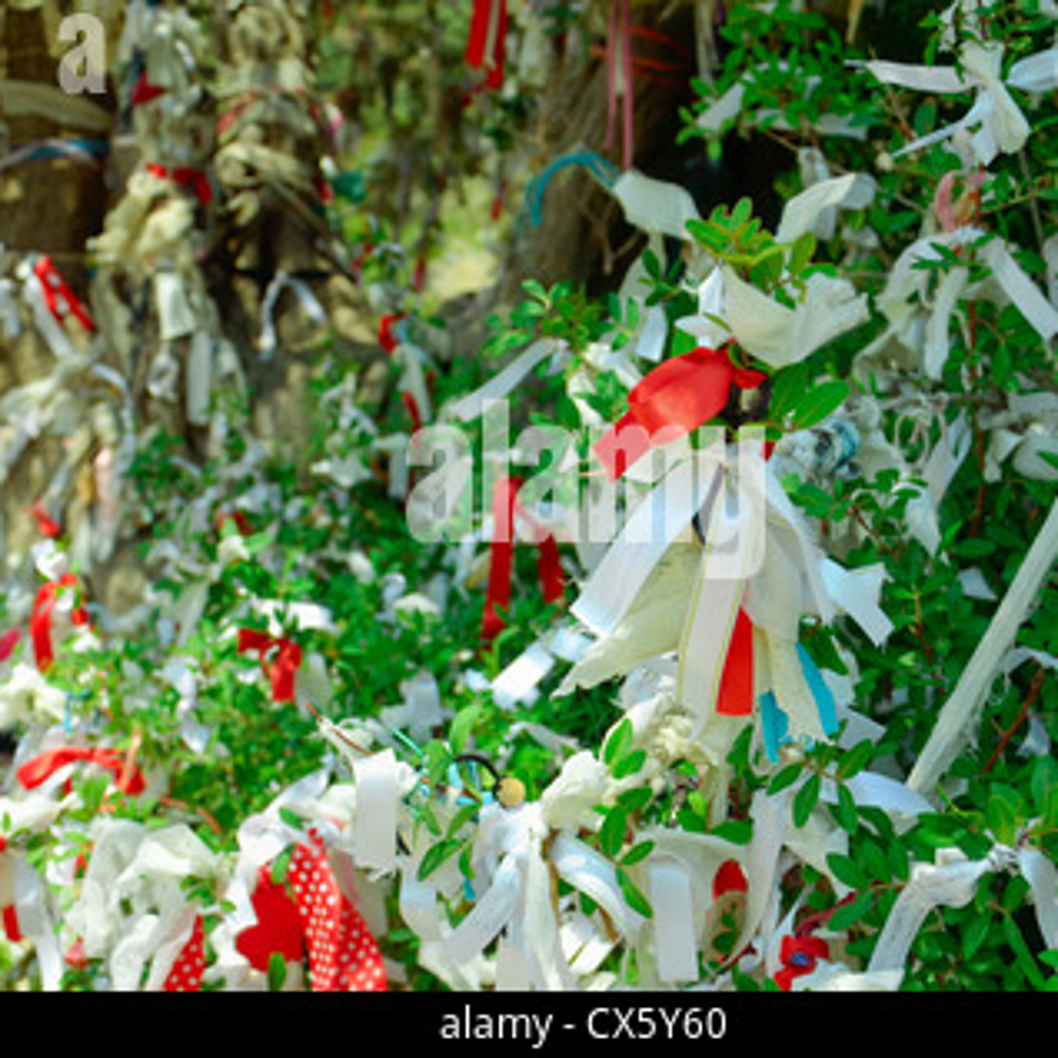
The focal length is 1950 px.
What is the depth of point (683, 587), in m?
1.165
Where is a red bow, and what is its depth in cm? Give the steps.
Location: (673, 404)
Endpoints: (597, 457), (733, 364)
Size in pixels = √((733 − 597)² + (457 − 364)²) = 165 px
Physical size ≈ 9.7 cm
Distance from the camera = focal length × physical size ÷ size in pixels = 1950 × 9.7 ÷ 165 = 114.6 cm
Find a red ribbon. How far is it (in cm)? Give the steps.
Location: (507, 560)
Endpoints: (490, 640), (517, 480)
Size in pixels = √((517 − 490)² + (640 − 480)²) = 162 px
Physical size ≈ 13.4 cm
Distance from the camera = focal length × physical size ÷ size in pixels = 1950 × 13.4 ÷ 162 = 161.3 cm
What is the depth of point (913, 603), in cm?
128.7
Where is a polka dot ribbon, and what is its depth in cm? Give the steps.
Location: (314, 926)
Endpoints: (264, 870), (370, 989)
Size in pixels = √((370 − 264)² + (989 − 870)²) = 159 px
Physical size ≈ 11.7 cm
Distance from the camera = focal length × physical size ÷ size in pixels = 1950 × 11.7 ÷ 159 = 143.5 cm
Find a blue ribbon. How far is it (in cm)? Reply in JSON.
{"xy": [34, 154], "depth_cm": 251.6}
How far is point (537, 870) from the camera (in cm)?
122.8
